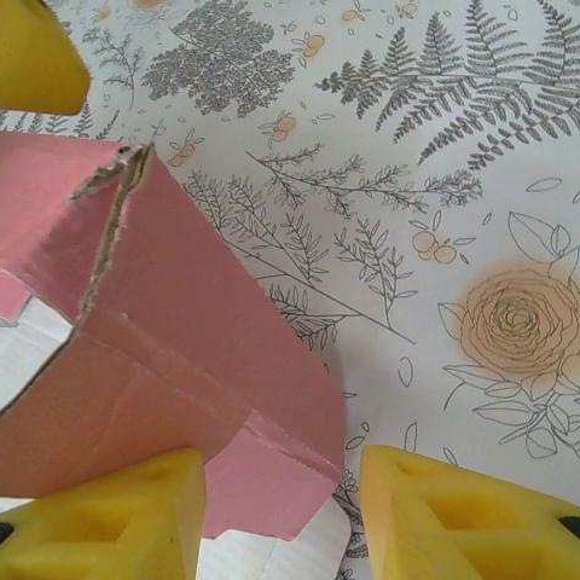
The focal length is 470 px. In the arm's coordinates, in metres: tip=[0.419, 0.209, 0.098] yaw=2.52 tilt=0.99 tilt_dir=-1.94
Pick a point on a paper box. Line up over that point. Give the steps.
Paper box: pixel (180, 357)
Spot straight below the gripper: (368, 499)
Offset right in the picture ≈ -0.005 m
Offset up in the picture ≈ 0.014 m
Picture right, in the arm's axes = (cos(yaw), sin(yaw)) = (cos(2.52), sin(2.52)) = (-0.813, 0.582)
Picture up, in the arm's axes = (-sin(yaw), cos(yaw)) = (-0.582, -0.813)
Move = offset right × picture right + offset up × picture up = -0.005 × (-0.813, 0.582) + 0.014 × (-0.582, -0.813) = (-0.004, -0.014) m
Goal = tip + move = (0.419, 0.209) + (-0.004, -0.014) = (0.415, 0.195) m
Distance to move = √((-0.004)² + (-0.014)²) = 0.015 m
Lined up to begin with (within 0.02 m)? 0.015 < 0.02, so yes
